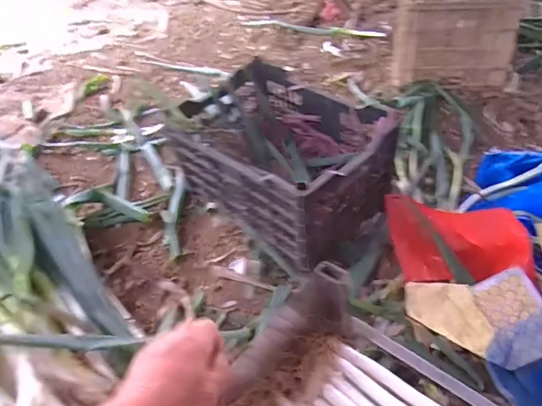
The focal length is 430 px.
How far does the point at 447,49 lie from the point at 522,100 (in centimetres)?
27.6

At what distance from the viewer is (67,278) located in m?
0.873

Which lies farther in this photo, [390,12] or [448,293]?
[390,12]

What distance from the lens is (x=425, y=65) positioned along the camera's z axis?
1348 mm

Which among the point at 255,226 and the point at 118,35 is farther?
the point at 118,35

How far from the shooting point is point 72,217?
1.038 m

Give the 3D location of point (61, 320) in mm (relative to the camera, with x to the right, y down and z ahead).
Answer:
(-385, 217, 806)

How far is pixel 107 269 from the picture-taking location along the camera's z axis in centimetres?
106.3

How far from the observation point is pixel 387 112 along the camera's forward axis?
2.977 ft

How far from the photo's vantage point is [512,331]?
0.800 metres

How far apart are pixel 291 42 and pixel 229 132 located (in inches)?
34.18

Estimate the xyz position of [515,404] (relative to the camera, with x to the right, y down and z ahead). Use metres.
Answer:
(0.407, 0.335, 0.711)

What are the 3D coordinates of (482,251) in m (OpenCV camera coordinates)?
(0.436, 0.099, 0.882)

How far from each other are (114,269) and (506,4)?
4.105ft

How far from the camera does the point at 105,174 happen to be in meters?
1.242

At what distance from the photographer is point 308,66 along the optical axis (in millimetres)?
1592

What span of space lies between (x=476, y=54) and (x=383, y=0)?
805 mm

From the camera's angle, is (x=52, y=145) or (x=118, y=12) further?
(x=118, y=12)

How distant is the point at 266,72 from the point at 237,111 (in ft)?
0.415

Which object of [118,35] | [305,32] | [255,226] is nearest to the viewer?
[255,226]

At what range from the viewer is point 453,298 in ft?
2.750

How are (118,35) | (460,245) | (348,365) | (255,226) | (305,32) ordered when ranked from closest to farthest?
(348,365), (460,245), (255,226), (305,32), (118,35)

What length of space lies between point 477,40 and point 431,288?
2.646 feet
